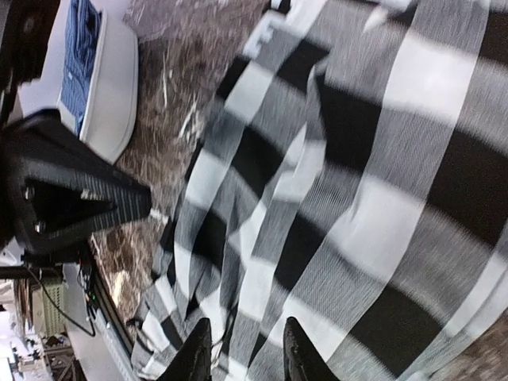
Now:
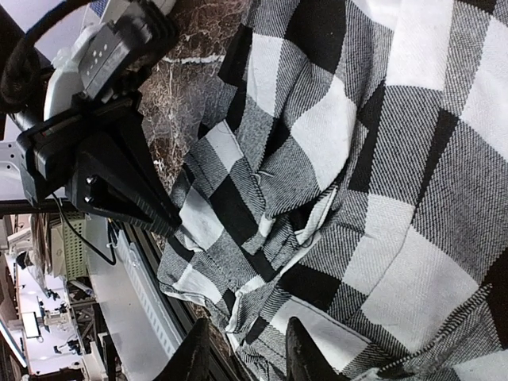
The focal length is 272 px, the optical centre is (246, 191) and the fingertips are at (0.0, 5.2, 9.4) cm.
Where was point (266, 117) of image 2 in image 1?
[185, 297]
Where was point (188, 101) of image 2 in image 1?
[143, 239]
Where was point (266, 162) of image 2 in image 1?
[188, 316]
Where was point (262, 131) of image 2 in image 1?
[184, 302]
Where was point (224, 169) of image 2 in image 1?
[166, 310]
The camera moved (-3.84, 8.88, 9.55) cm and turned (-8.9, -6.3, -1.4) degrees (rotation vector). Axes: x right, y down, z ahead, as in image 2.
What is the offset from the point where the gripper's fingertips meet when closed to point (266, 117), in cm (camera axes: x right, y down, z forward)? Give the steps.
Same point in image 1: (185, 297)
Lens distortion: too large to triangulate
Depth by eye ≈ 13.6 cm
Right of the camera = (x - centre x) · depth / focal length = (266 - 246) · 13.6 / 272 = 1.0 cm
Down from the camera = (y - centre y) · depth / focal length = (117 - 191) · 13.6 / 272 = -3.7 cm
Offset = (right, down, depth) - fingertips = (1.0, -3.7, 13.6) - (0.0, 5.2, 9.4) = (1.0, -8.9, 4.2) cm
Between the fingers? no
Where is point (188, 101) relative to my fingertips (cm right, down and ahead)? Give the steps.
Same point in image 1: (143, 239)
Lens distortion: too large to triangulate
Depth by eye ≈ 23.5 cm
Right of the camera ≈ -5.3 cm
Down from the camera ≈ -8.1 cm
Offset = (right, down, depth) - fingertips = (-5.3, -8.1, 23.5) - (0.0, 5.2, 9.4) = (-5.3, -13.3, 14.1) cm
Between the fingers? no
